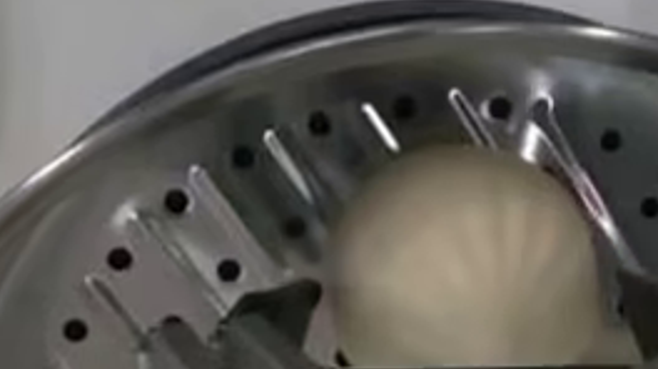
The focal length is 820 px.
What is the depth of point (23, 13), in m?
0.36
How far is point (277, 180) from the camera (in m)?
0.23
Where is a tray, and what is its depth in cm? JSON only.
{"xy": [123, 322], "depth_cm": 23.4}
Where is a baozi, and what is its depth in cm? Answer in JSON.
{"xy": [469, 248], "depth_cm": 23.6}
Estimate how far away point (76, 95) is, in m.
0.36
